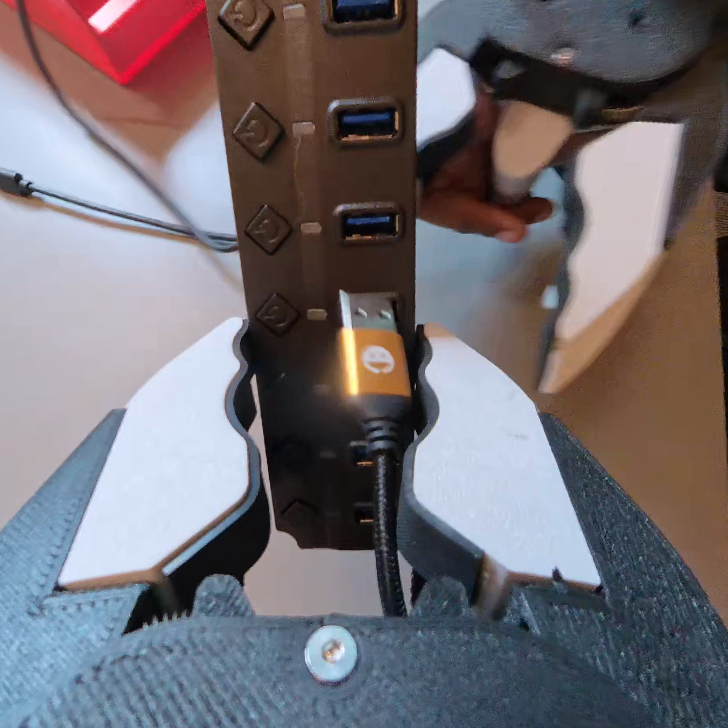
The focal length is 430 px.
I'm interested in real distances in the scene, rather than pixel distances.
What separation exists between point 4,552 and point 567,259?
0.159m

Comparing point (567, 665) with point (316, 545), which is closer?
point (567, 665)

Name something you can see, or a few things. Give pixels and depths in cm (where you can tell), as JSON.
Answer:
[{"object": "black hub", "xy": [309, 153], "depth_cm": 10.0}, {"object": "thin black cable", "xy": [108, 215]}]

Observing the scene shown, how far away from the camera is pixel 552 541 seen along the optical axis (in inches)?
2.73

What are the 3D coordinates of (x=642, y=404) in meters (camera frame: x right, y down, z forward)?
(0.168, 0.024, 0.280)

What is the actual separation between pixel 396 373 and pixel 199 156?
254 millimetres

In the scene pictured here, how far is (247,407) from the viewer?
10.5cm

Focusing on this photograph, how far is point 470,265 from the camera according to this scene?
284 millimetres

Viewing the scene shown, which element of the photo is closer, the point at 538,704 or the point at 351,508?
the point at 538,704

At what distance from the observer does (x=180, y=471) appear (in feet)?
0.246

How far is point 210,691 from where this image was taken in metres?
0.046

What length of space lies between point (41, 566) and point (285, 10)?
11.3cm

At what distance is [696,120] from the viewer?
14.4cm

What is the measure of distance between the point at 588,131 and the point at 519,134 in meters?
0.024

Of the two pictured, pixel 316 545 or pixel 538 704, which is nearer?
pixel 538 704

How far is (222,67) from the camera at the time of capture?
0.310 ft

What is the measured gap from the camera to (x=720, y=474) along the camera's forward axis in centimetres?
27.7

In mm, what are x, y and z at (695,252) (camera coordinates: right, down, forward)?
(216, -74, 302)
